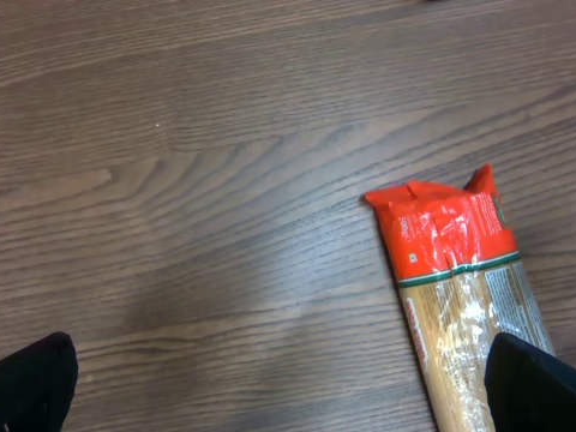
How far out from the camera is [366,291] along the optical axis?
11.10 inches

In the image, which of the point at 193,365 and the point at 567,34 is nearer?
the point at 193,365

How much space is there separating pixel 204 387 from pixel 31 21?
31.7 cm

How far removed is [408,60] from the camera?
313mm

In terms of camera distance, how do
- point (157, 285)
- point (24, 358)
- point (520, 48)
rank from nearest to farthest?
1. point (24, 358)
2. point (157, 285)
3. point (520, 48)

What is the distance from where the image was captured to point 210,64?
1.002 feet

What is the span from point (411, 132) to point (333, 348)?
172 mm

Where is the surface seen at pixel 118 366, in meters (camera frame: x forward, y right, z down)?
(0.266, -0.118, 0.105)

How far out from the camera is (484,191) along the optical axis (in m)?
0.265

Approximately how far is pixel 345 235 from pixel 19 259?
0.779ft

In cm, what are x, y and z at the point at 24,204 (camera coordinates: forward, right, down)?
(28.1, -19.6, -0.9)

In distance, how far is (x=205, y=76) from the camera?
0.304m

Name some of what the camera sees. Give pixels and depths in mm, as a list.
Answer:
- long pasta packet (454,299): 253 mm

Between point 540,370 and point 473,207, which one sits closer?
point 540,370

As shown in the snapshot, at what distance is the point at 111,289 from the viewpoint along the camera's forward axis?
0.899 ft

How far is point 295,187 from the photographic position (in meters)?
0.292

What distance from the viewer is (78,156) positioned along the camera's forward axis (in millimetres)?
289

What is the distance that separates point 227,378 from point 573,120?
1.074ft
